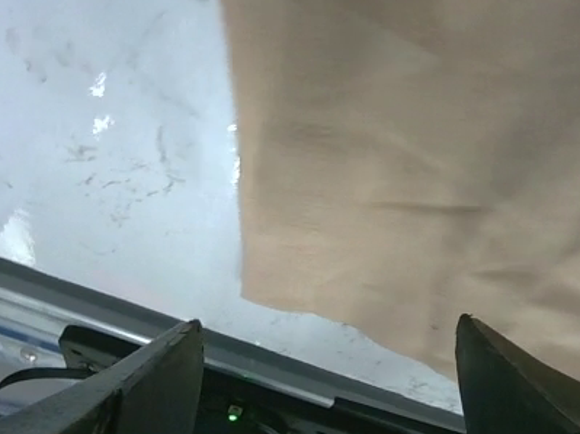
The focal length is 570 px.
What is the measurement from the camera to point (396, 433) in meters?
0.307

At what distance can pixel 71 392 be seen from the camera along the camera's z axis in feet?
0.318

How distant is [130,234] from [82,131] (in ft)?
0.169

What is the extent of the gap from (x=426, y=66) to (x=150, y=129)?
3.09 inches

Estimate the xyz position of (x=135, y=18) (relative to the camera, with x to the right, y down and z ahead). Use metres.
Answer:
(-0.033, -0.043, 0.130)

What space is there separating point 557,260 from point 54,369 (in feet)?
0.871

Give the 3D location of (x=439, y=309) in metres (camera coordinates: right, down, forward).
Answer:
(0.052, 0.032, 0.193)

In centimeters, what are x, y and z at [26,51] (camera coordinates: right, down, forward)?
(-6.5, -4.1, 14.9)

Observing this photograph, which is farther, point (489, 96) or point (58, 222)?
point (58, 222)

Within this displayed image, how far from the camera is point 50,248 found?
0.240 m

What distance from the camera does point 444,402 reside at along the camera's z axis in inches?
10.23

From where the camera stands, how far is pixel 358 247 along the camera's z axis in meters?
0.176

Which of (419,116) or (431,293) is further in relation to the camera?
(431,293)

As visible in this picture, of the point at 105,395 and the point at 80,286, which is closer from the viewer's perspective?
the point at 105,395

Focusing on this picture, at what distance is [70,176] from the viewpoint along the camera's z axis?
190 millimetres

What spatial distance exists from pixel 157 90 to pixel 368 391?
186mm

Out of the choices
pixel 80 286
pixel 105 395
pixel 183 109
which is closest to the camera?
pixel 105 395

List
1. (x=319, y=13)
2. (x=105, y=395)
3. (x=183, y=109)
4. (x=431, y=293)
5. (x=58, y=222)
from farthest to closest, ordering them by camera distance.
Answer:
1. (x=58, y=222)
2. (x=431, y=293)
3. (x=183, y=109)
4. (x=319, y=13)
5. (x=105, y=395)

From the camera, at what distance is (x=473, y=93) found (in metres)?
0.119

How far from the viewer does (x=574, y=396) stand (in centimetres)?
8.7

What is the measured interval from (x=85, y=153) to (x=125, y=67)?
44 millimetres

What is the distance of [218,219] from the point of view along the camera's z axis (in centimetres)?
18.6
